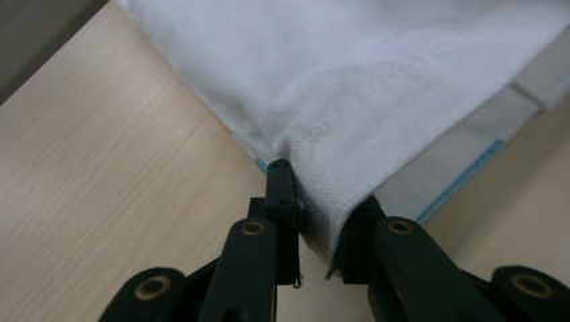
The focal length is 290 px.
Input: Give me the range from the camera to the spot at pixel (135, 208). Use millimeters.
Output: It's 184 mm away.
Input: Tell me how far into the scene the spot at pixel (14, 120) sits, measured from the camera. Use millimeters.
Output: Maybe 304 mm.
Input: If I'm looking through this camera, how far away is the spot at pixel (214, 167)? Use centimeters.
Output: Roughly 17.7 cm from the viewpoint.
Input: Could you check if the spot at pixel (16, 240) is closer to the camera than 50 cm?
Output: Yes
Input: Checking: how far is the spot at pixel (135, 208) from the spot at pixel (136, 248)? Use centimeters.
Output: It comes to 2.7 cm.
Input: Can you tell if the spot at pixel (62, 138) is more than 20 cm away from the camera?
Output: Yes
